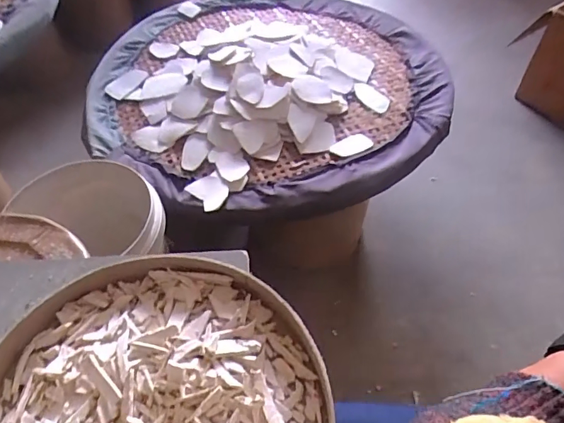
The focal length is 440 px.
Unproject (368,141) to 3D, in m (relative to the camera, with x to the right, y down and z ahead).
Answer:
(0.173, -0.140, 0.936)

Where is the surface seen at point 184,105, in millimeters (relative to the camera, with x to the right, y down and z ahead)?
(-216, -233, 988)

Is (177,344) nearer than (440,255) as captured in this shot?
Yes

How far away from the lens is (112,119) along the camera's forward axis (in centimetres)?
102.2

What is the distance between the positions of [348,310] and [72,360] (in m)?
0.734

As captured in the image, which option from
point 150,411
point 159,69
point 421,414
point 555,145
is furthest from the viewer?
point 555,145

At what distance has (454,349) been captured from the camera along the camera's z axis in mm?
975

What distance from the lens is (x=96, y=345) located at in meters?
0.387

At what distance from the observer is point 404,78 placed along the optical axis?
1.052 meters

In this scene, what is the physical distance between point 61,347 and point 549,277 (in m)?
1.091

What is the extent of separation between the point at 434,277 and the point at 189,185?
0.621 meters

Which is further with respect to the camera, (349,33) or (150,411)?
(349,33)

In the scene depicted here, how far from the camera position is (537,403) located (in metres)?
0.281

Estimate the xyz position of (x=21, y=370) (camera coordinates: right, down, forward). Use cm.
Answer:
(-24.2, 14.7, 38.6)

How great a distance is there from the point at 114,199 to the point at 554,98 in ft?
4.038

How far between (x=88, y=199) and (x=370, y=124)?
0.619 m

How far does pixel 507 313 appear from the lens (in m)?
1.033

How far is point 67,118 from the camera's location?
4.401ft

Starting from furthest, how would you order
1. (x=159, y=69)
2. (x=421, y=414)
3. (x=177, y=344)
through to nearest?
(x=159, y=69)
(x=177, y=344)
(x=421, y=414)

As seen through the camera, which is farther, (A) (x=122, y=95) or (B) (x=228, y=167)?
(A) (x=122, y=95)

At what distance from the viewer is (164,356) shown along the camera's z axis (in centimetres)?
37.8

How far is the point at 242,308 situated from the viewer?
1.387 ft

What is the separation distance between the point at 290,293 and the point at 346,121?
402mm
